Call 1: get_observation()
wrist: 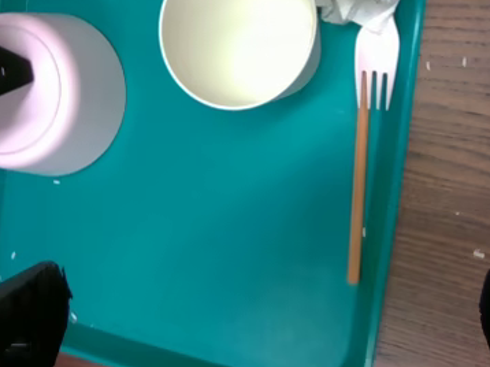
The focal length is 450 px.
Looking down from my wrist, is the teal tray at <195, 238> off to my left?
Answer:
Yep.
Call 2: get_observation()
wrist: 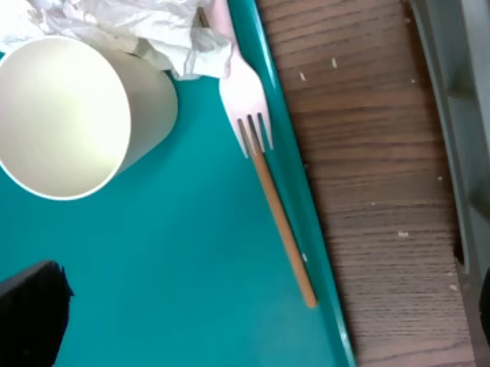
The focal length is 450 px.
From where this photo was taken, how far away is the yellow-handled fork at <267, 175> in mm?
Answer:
Depth: 272mm.
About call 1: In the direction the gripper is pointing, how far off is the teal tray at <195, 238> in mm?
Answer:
168mm along the approach axis.
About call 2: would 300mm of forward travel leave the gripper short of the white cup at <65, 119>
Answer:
Nope.
